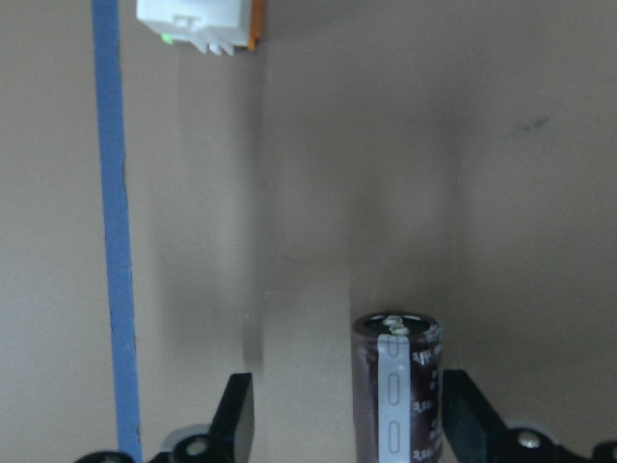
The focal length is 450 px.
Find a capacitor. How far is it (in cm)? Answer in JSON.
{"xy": [395, 344], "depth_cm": 13.9}
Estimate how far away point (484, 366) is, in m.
0.166
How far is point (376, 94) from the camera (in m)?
0.158
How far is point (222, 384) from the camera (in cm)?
17.4
